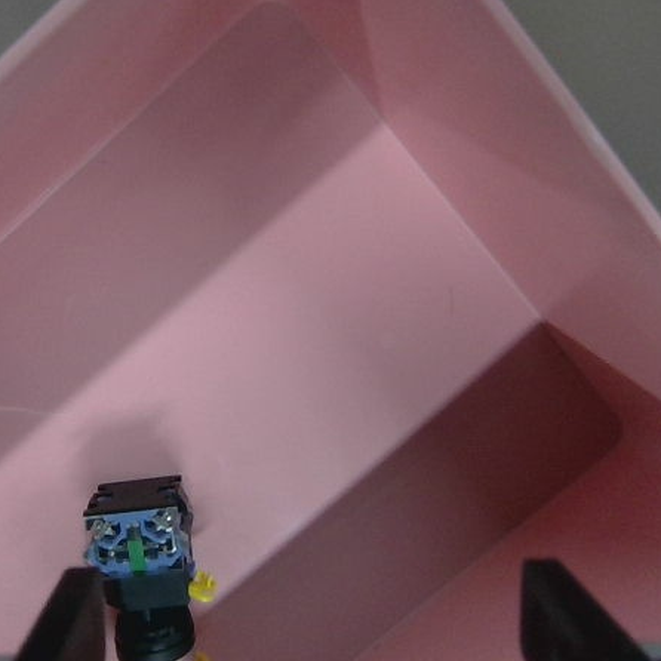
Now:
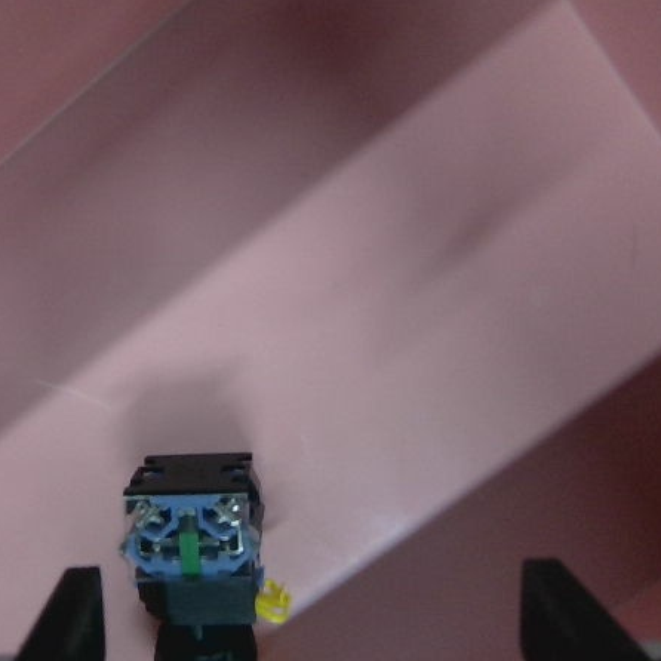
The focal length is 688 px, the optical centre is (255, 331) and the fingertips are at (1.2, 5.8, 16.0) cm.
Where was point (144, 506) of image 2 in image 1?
[99, 523]
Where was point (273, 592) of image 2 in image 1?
[202, 579]
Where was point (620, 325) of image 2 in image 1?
[447, 358]
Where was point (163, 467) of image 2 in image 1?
[112, 492]
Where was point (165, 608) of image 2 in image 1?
[120, 599]
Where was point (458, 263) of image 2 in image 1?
[329, 317]
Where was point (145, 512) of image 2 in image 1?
[101, 527]
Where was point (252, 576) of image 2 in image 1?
[184, 568]
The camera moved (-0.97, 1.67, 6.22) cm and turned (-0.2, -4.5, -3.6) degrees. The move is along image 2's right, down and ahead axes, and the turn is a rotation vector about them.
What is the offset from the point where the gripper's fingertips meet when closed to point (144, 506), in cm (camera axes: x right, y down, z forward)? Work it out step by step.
In image 1: (99, 523)
Lens distortion: small
Without the rotation = (99, 523) rotated by (0.2, 4.5, 3.6) degrees = (144, 509)
Parallax in y = 509 − 506 = 3 px, too small to triangulate
Estimated depth ≈ 17.9 cm
Right of the camera = (x − centre x) × depth ÷ focal length = (144 − 255) × 17.9 ÷ 688 = -2.9 cm
Down from the camera = (y − centre y) × depth ÷ focal length = (506 − 331) × 17.9 ÷ 688 = 4.6 cm
From the fingertips = (right, down, depth) − fingertips = (-2.9, 4.6, 17.9) − (1.2, 5.8, 16.0) = (-4.1, -1.2, 1.9) cm
Between the fingers? no
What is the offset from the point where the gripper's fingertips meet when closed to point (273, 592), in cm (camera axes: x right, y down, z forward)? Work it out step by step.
In image 1: (202, 579)
Lens distortion: small
Without the rotation = (202, 579) rotated by (0.2, 4.5, 3.6) degrees = (241, 573)
Parallax in x = 241 − 273 = -32 px
Pixels from centre = 241 − 255 = -14 px
Depth = (focal length × move right − pixels from centre × move ahead) ÷ parallax = (688 × (-0.97) − (-14) × 6.22) ÷ (-32) = (-667.36 − (-87.08)) ÷ (-32) = -580.28 ÷ (-32) = 18.1 cm
Right of the camera = (x − centre x) × depth ÷ focal length = (273 − 255) × 18.1 ÷ 688 = 0.5 cm
Down from the camera = (y − centre y) × depth ÷ focal length = (592 − 331) × 18.1 ÷ 688 = 6.9 cm
From the fingertips = (right, down, depth) − fingertips = (0.5, 6.9, 18.1) − (1.2, 5.8, 16.0) = (-0.7, 1.1, 2.1) cm
Between the fingers? no
